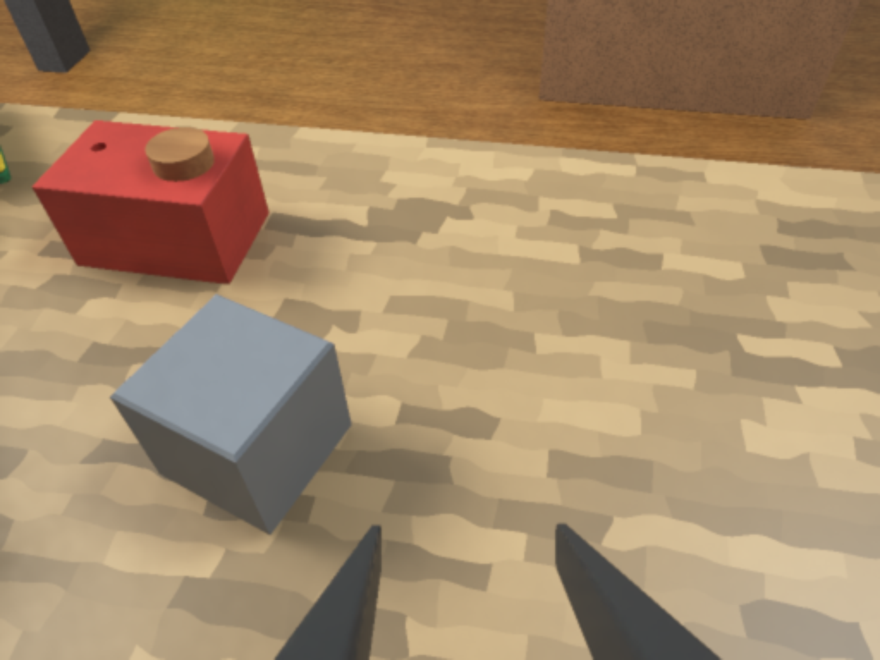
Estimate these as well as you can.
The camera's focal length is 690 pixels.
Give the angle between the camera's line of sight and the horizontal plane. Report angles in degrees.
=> 49
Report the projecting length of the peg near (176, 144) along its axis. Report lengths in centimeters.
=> 1.0
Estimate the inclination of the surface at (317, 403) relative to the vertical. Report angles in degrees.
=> 0
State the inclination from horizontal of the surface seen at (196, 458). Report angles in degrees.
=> 90
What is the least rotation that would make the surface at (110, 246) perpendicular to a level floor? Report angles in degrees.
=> 0
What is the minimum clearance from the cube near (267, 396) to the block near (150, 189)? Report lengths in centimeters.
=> 5.8
